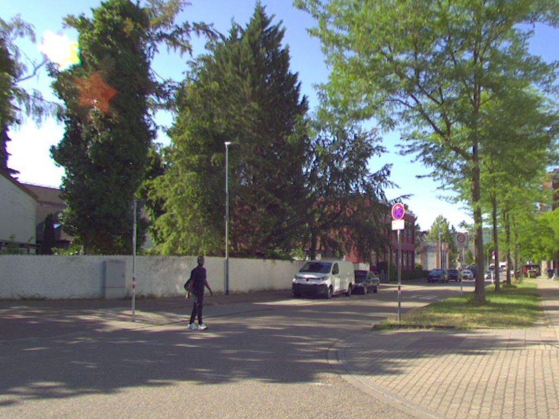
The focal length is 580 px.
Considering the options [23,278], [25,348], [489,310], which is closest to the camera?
[25,348]

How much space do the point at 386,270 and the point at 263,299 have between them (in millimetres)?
31708

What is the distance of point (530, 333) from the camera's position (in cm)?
1211

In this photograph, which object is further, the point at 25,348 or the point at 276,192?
the point at 276,192

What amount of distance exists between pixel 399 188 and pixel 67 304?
24.3 m

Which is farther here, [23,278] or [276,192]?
[276,192]

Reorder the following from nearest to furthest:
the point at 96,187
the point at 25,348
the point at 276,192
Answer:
the point at 25,348, the point at 96,187, the point at 276,192

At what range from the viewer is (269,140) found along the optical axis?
3181 cm

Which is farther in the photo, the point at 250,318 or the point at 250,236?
the point at 250,236

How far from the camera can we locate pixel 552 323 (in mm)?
14283

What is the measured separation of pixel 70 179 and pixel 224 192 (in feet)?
26.0

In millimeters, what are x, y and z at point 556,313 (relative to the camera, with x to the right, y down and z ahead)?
(8847, 3213, 17550)

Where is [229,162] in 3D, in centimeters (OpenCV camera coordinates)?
(-238, -221, 2872)

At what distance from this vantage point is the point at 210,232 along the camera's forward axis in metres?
31.5

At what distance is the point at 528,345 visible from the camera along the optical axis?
10250 mm

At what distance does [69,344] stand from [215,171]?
18.3m

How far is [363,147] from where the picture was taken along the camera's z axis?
38.6 metres

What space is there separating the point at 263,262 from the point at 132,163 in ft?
32.7

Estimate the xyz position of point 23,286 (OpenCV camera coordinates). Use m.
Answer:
(-9.01, 2.67, 21.23)

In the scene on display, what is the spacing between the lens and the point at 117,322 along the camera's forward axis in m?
15.8

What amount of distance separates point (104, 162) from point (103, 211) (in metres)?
1.85

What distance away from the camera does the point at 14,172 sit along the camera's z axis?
43541 millimetres

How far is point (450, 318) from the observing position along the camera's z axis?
50.3 ft
